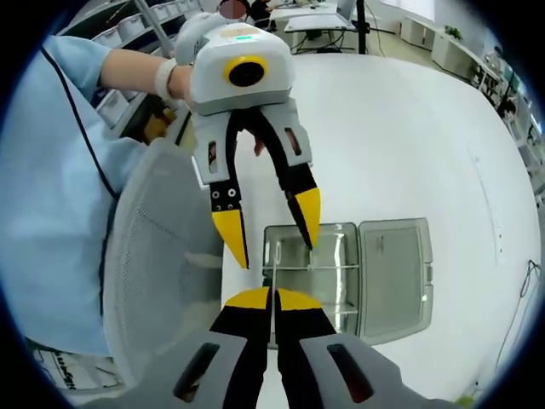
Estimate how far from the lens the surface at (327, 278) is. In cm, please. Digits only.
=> 22.6
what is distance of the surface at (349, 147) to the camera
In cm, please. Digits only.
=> 29.0
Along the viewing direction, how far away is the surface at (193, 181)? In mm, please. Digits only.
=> 280
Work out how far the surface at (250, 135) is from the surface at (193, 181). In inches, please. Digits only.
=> 6.1
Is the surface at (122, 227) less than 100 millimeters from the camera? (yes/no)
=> no
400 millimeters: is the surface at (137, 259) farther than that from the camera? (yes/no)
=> no
